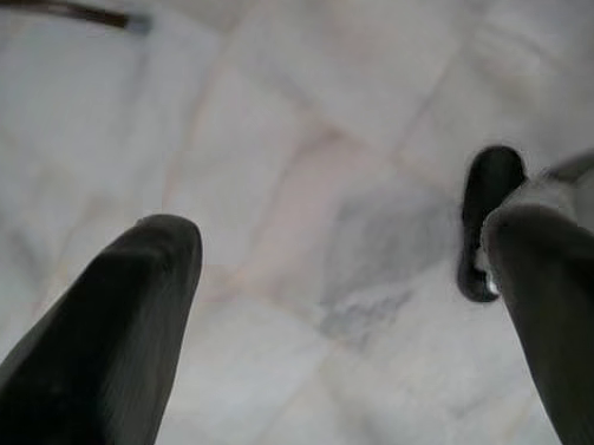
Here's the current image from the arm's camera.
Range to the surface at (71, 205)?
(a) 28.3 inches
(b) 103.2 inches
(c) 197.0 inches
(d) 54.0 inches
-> (a)
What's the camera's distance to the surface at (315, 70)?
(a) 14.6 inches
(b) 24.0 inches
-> (b)
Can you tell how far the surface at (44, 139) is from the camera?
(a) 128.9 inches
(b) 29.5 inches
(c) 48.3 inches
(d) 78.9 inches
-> (b)
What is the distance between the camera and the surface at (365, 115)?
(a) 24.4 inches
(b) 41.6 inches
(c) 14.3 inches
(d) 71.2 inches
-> (a)
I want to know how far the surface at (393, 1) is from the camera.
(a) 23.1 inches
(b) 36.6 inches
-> (a)
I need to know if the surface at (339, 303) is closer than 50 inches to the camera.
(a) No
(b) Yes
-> (b)
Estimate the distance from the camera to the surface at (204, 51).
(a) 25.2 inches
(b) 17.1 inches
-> (a)
